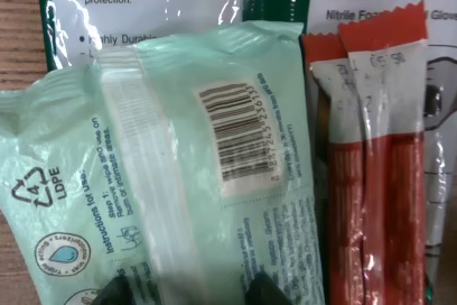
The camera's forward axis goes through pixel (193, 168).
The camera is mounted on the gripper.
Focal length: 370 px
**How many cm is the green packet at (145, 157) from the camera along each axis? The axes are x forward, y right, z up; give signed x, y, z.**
(8.2, -1.1, 0.2)

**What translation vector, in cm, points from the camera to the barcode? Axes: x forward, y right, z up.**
(8.6, 0.9, 1.6)

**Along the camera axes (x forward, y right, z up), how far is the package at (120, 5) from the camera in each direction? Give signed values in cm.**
(9.5, -1.9, 4.3)

